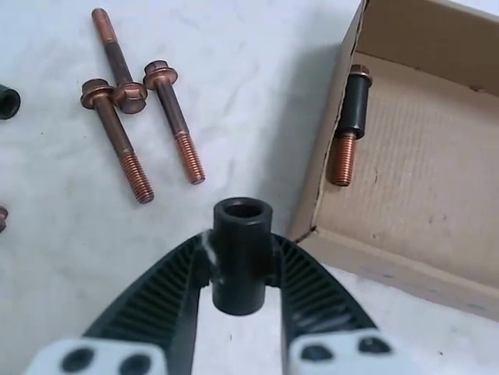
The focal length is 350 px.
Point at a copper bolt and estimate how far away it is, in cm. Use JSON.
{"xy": [96, 98], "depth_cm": 19.9}
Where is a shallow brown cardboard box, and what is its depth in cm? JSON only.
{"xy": [413, 226], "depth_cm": 20.7}
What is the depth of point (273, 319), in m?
0.184
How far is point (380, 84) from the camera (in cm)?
23.5
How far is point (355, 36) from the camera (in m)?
0.193
